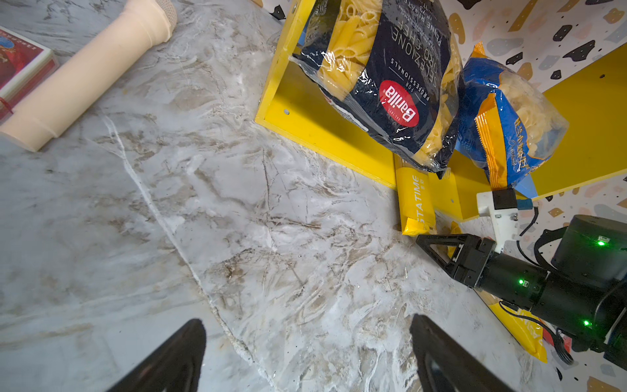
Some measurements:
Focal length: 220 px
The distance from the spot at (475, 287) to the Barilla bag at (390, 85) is 0.288 m.
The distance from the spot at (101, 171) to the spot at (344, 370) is 0.348 m.
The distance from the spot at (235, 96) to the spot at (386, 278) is 0.358 m.
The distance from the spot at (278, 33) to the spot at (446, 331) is 0.604 m.
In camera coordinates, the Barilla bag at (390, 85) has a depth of 0.209 m.
